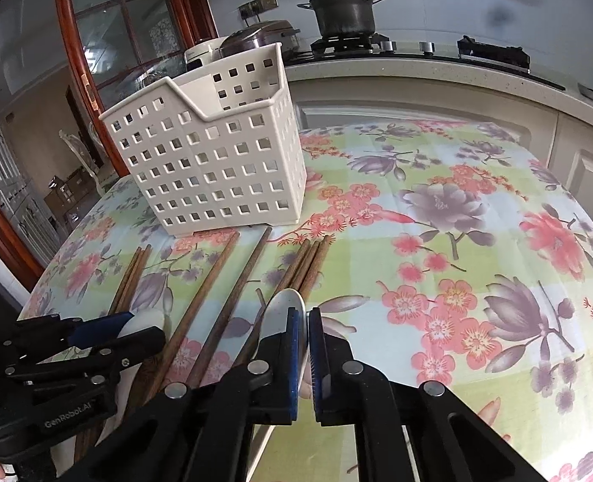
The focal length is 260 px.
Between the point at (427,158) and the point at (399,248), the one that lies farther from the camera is the point at (427,158).
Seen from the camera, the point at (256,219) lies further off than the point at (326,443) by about 0.12 metres.
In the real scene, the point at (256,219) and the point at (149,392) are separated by 0.16 metres, point to point.
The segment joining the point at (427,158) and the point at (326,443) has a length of 0.30 metres.
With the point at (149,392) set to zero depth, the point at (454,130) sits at 0.19 metres.
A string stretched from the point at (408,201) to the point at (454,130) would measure 0.22 metres.
